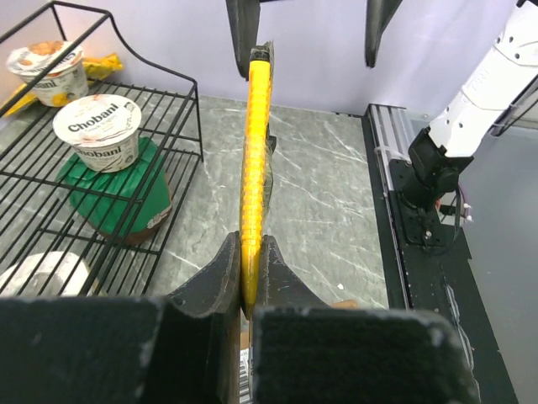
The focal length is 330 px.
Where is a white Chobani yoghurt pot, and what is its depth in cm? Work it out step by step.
Location: (97, 125)
Edges: (97, 95), (97, 171)
Size in pixels = 171 - 95 = 76 px
Physical size ~ 9.4 cm
Depth = focal length * physical size / size in pixels = 330 * 9.4 / 76 = 40.8 cm
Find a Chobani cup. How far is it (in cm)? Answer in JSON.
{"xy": [64, 84], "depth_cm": 43.8}
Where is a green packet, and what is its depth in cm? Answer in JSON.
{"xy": [103, 210], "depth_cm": 41.1}
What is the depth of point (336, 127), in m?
0.732
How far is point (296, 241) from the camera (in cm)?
53.9
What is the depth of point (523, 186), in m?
0.679
